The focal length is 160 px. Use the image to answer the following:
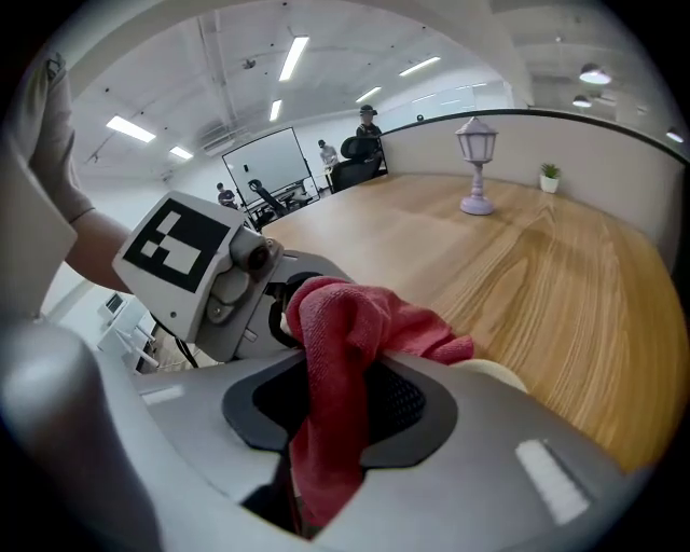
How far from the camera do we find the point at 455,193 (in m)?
0.400

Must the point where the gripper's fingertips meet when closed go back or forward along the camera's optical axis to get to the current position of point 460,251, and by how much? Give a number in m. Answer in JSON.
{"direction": "forward", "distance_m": 0.109}

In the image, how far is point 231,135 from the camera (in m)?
3.234

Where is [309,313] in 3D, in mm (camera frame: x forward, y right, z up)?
(86, -19, -24)

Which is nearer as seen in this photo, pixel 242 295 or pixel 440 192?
pixel 242 295

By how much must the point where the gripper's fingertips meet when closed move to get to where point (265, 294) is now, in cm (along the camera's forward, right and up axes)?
(1.4, -5.5, 3.3)

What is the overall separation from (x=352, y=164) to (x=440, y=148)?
562 mm

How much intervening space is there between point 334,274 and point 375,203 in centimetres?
43.4

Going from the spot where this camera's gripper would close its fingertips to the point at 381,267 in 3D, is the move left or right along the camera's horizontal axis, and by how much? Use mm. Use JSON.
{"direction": "right", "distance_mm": 63}

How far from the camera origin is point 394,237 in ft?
0.993

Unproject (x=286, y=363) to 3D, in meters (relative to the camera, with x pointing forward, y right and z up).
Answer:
(0.071, -0.029, -0.047)

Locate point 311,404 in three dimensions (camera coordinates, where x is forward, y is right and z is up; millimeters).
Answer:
(74, -19, -75)

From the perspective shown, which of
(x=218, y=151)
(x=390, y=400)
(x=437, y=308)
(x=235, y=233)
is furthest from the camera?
(x=218, y=151)

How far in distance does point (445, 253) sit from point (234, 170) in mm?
2952

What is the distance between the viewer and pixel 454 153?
0.518 metres

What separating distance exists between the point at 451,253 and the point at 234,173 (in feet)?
9.686

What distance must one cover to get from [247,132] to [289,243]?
5.513 meters

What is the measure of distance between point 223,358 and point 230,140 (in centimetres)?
587.7

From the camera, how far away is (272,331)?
0.364 feet

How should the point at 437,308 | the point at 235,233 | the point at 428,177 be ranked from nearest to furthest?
1. the point at 235,233
2. the point at 437,308
3. the point at 428,177

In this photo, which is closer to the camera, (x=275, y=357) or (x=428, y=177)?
(x=275, y=357)

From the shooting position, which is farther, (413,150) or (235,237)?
(413,150)

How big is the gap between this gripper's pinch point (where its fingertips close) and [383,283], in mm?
132

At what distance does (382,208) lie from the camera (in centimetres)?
44.8

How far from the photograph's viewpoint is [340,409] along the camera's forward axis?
72 millimetres

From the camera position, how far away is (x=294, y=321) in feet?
0.330

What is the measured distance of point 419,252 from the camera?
9.62 inches
